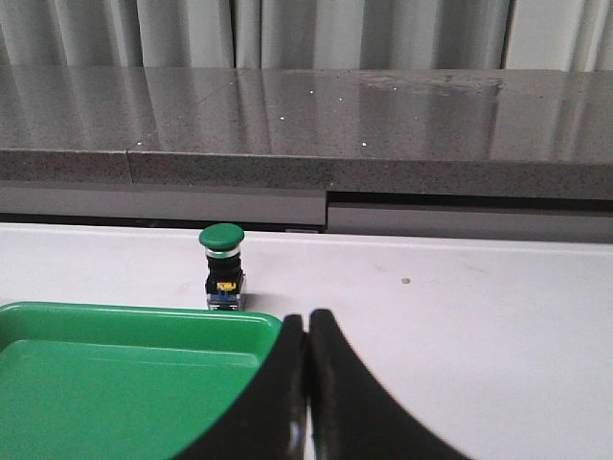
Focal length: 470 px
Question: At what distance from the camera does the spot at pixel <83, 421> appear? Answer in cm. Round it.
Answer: I'd say 32 centimeters.

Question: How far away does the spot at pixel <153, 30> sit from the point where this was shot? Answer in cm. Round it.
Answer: 103 centimeters or so.

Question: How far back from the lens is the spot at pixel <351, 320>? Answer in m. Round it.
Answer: It's about 0.41 meters away.

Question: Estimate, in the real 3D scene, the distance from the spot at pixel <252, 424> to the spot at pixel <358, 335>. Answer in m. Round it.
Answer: Estimated: 0.34 meters.

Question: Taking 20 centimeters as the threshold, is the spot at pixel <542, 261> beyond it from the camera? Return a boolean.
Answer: True

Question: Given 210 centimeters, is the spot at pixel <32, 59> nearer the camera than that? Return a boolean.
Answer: True

